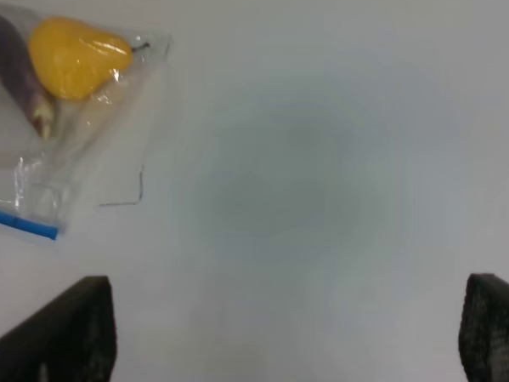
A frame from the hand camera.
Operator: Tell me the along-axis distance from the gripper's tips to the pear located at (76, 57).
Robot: 39.1 centimeters
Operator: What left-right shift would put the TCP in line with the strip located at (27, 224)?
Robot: left 20.6 centimeters
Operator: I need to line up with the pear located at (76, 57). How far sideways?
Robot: left 18.1 centimeters
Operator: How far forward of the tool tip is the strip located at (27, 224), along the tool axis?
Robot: 29.1 centimeters
